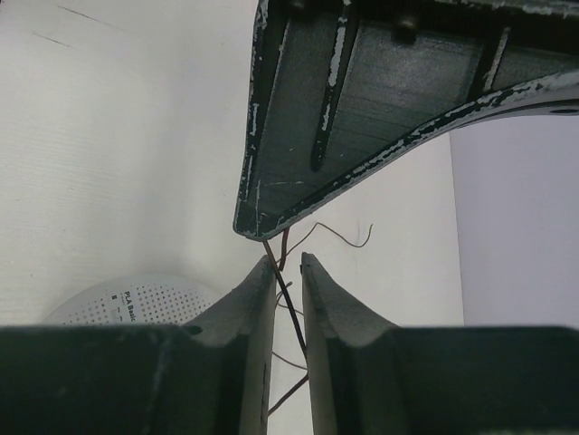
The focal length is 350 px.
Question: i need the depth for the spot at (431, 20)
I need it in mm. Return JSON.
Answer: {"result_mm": 88}

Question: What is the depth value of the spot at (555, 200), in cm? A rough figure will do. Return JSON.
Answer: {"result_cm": 53}

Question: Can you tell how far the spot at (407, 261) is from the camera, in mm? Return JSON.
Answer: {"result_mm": 569}

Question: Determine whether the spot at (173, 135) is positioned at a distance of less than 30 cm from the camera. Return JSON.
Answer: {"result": false}

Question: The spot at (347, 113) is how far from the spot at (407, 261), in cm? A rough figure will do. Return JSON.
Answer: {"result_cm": 51}

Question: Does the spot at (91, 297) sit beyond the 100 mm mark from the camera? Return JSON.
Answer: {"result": true}

